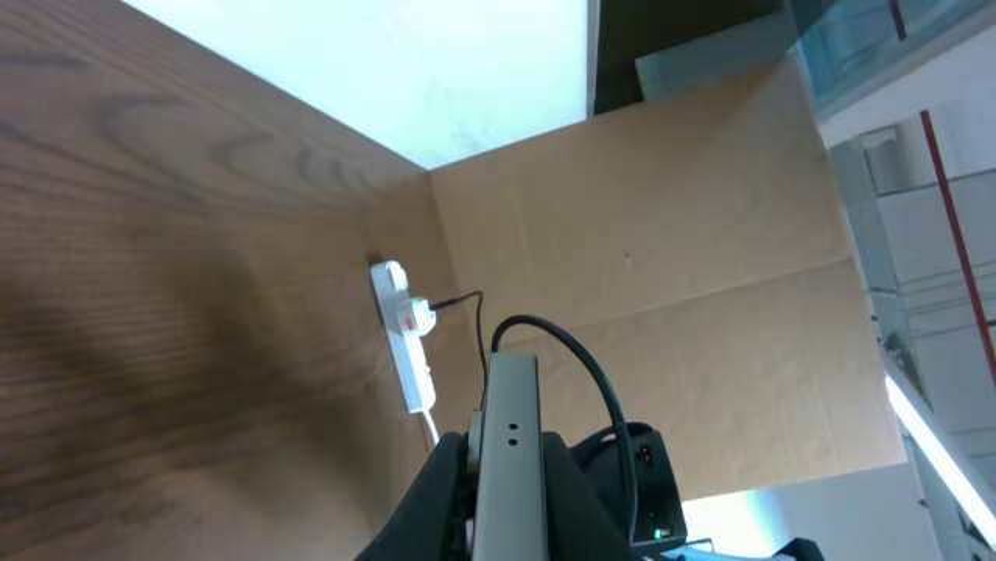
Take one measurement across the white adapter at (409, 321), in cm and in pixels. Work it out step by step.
Actual span ≈ 20.4 cm
Edge pixels: (392, 261), (433, 403)
Span in the image = √((433 − 392)² + (403 − 261)²) = 148 px
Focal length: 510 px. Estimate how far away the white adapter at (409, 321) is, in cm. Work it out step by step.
Distance = focal length × actual span ÷ span in the image = 510 × 20.4 ÷ 148 = 70.3 cm
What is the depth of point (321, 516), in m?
0.442
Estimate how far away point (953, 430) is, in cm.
267.4
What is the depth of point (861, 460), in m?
0.960
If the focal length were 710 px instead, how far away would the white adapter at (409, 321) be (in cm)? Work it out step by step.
Distance = focal length × actual span ÷ span in the image = 710 × 20.4 ÷ 148 = 97.9 cm
